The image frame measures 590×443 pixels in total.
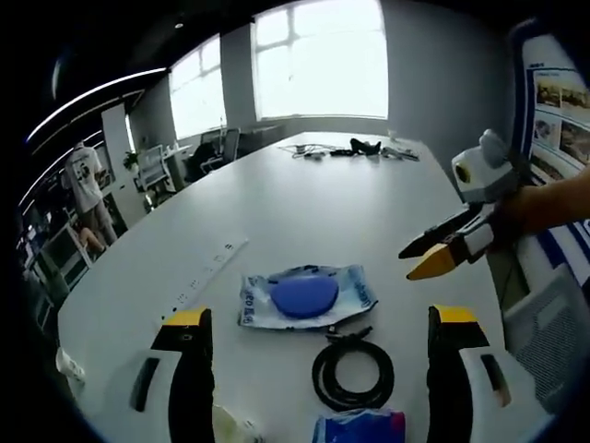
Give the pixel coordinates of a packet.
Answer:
(359, 427)

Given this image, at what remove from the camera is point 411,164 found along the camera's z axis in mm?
851

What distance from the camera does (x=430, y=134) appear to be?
162.3 cm

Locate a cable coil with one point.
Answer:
(353,373)

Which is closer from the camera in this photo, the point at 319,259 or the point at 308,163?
the point at 319,259

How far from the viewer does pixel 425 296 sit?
284mm

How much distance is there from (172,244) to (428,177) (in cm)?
96.5

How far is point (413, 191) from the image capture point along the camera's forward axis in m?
0.607

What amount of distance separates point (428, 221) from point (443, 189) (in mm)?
284

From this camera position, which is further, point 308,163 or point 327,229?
point 308,163

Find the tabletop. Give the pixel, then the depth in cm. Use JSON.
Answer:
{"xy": [313, 203], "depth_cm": 56.3}

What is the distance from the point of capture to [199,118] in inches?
103.19

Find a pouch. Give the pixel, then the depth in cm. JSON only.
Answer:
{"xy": [307, 298], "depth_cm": 29.3}

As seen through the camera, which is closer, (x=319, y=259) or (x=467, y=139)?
(x=319, y=259)

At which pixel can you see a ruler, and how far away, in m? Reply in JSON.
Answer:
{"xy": [210, 271], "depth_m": 0.362}

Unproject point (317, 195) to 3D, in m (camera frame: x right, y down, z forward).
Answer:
(0.012, -0.102, 0.609)

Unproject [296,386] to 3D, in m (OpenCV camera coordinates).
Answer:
(-0.023, 0.205, 0.190)

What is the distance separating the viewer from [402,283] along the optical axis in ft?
1.031

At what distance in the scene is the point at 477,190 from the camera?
0.538 feet

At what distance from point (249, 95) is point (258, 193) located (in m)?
2.345

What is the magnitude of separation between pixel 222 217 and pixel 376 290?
46.5 centimetres

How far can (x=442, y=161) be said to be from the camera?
1714 millimetres
